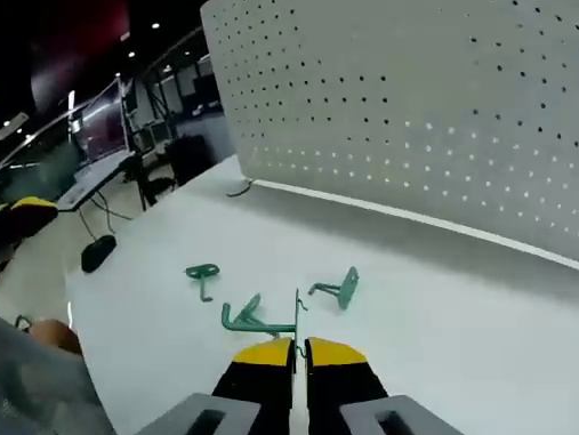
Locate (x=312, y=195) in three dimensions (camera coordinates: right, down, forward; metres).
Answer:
(0.037, -0.035, 0.388)

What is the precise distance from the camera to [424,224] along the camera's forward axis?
0.909 feet

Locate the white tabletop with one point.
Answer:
[479,332]

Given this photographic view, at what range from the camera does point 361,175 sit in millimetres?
310

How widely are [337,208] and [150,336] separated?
30.1 cm

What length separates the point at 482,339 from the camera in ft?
0.454

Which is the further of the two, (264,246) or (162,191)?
(162,191)

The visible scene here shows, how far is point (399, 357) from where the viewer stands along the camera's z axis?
0.155 m

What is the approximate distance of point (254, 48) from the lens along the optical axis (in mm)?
286

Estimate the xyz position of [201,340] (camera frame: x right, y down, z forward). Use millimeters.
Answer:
(-89, 121, 206)

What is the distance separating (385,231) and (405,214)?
1.88 inches

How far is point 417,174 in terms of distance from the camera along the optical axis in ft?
0.837

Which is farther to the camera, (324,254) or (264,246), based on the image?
(264,246)

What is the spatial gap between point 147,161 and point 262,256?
483.6cm

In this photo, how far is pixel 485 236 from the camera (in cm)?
22.9

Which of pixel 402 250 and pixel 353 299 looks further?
pixel 402 250

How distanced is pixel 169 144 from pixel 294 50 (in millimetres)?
2522

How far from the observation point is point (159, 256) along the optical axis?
0.338 m
